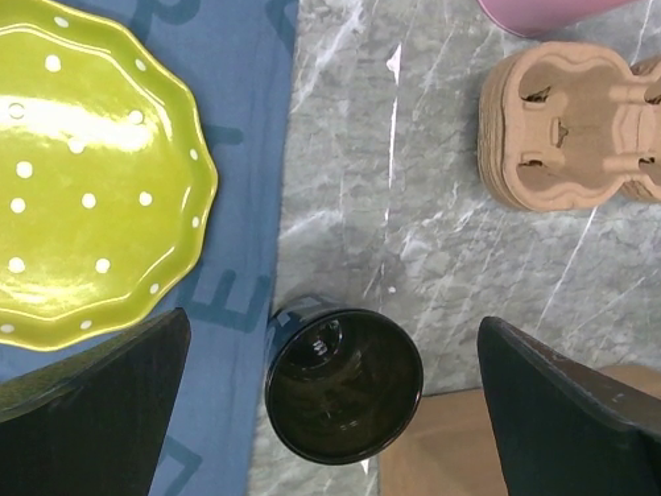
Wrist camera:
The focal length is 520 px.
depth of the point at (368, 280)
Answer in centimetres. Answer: Approximately 38.1 cm.
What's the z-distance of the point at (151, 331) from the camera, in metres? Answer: Roughly 0.127 m from the viewpoint.
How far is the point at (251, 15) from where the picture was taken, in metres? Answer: I'd say 0.327 m.
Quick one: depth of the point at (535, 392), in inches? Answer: Its depth is about 4.0 in.
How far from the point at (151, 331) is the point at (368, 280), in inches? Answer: Around 10.4 in.
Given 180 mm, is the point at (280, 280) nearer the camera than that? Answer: No.
